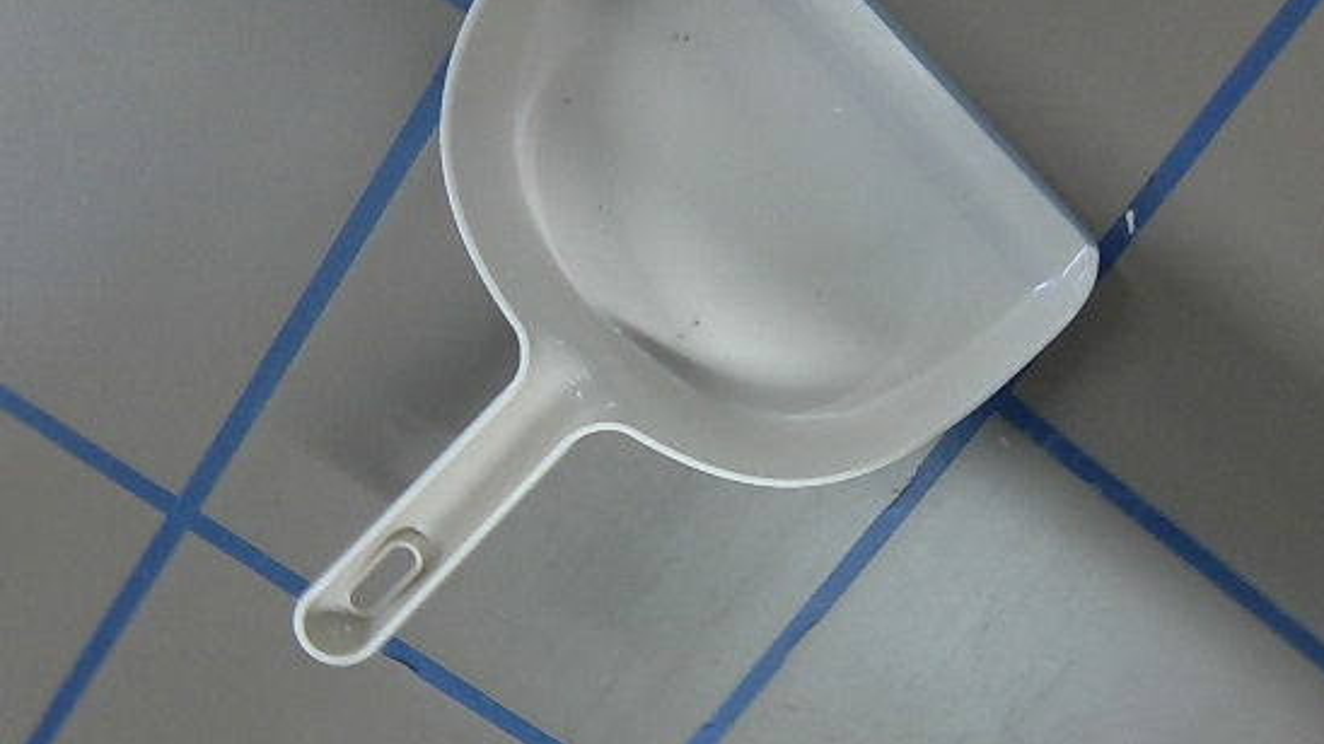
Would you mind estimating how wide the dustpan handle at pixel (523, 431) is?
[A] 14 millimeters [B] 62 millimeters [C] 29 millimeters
[C] 29 millimeters
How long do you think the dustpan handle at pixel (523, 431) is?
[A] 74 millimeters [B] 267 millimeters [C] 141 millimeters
[C] 141 millimeters
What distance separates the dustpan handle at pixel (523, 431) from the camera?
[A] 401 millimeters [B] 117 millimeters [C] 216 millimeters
[A] 401 millimeters
